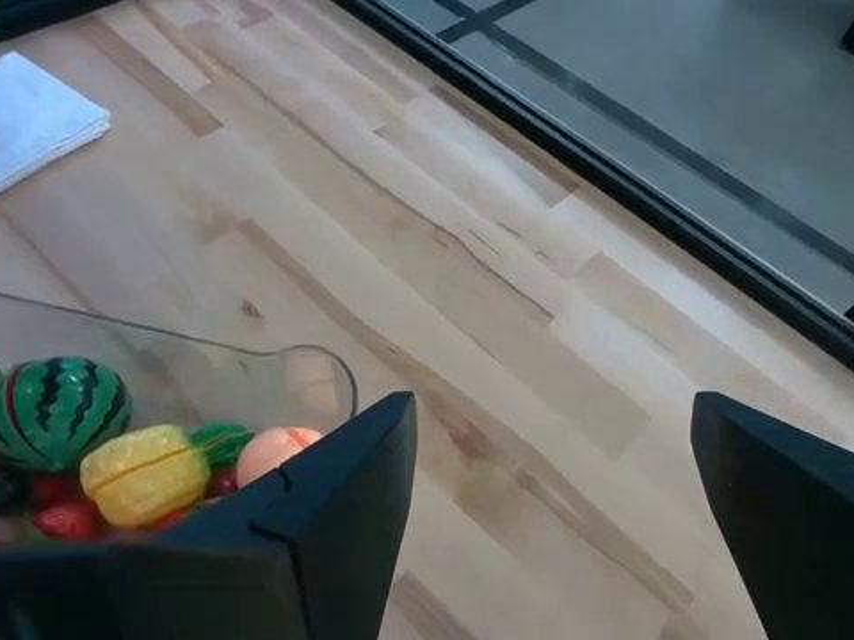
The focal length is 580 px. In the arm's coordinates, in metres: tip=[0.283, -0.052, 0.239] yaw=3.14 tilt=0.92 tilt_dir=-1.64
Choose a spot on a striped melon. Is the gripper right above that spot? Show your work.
Striped melon: at (57, 406)
Where the gripper would land: (493, 588)
Offset right in the image ≈ -0.224 m
Offset up in the image ≈ 0.072 m
Image right, in the arm's axes = (cos(yaw), sin(yaw)) = (cos(3.14), sin(3.14)) = (-1.000, 0.002)
Image up, in the arm's axes = (-sin(yaw), cos(yaw)) = (-0.002, -1.000)
Move = offset right × image right + offset up × image up = -0.224 × (-1.000, 0.002) + 0.072 × (-0.002, -1.000) = (0.224, -0.072) m
New position = tip + move = (0.283, -0.052) + (0.224, -0.072) = (0.507, -0.124) m
Length of the move = √(0.224² + (-0.072)²) = 0.235 m
Lined up (within 0.02 m)? 0.235 ≥ 0.02, so no
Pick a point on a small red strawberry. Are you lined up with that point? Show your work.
Small red strawberry: at (52, 486)
Where the gripper would land: (493, 588)
Offset right in the image ≈ -0.232 m
Offset up in the image ≈ 0.040 m
Image right, in the arm's axes = (cos(yaw), sin(yaw)) = (cos(3.14), sin(3.14)) = (-1.000, 0.002)
Image up, in the arm's axes = (-sin(yaw), cos(yaw)) = (-0.002, -1.000)
Move = offset right × image right + offset up × image up = -0.232 × (-1.000, 0.002) + 0.040 × (-0.002, -1.000) = (0.232, -0.040) m
New position = tip + move = (0.283, -0.052) + (0.232, -0.040) = (0.515, -0.092) m
Length of the move = √(0.232² + (-0.040)²) = 0.235 m
Lined up (within 0.02 m)? 0.235 ≥ 0.02, so no
